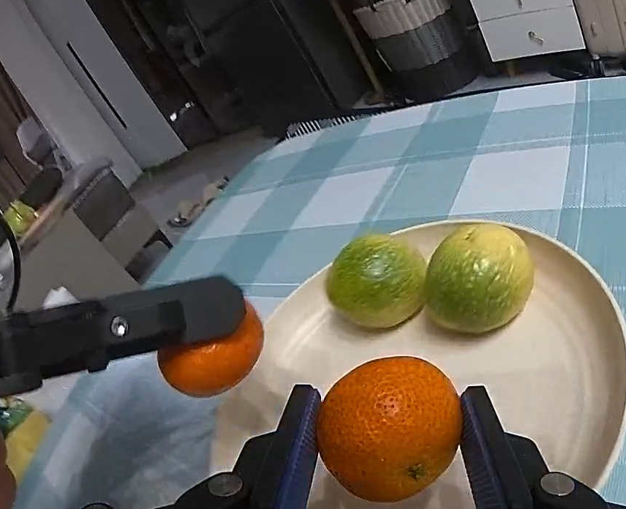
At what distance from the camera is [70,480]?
30.2 cm

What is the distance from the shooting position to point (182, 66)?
2.701m

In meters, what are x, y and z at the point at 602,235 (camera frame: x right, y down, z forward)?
(0.156, -0.013, 0.207)

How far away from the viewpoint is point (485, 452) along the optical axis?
77 millimetres

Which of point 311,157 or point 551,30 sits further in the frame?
point 551,30

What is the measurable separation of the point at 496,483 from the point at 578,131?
304 mm

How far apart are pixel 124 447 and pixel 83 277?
3.480 feet

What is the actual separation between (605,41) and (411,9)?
0.726 metres

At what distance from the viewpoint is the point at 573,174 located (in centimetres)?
25.4

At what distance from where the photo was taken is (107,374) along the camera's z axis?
38.8 centimetres

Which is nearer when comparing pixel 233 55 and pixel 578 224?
pixel 578 224

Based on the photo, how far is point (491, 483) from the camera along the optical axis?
6.9 cm

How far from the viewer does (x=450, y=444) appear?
0.091m

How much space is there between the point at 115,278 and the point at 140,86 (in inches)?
90.45

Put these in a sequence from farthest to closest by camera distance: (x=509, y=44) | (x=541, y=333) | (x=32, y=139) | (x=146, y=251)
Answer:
(x=32, y=139), (x=146, y=251), (x=509, y=44), (x=541, y=333)

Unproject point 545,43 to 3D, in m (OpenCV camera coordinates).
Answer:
(0.797, -0.789, 1.335)

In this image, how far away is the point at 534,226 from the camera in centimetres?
24.0

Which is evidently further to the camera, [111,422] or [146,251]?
[146,251]

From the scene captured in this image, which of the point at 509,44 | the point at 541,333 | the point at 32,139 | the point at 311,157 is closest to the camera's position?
the point at 541,333

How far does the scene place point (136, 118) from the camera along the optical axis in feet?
10.917

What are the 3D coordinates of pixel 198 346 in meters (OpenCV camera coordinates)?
(-0.040, 0.031, 0.150)

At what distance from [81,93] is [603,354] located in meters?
4.179

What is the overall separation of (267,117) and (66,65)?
7.514ft
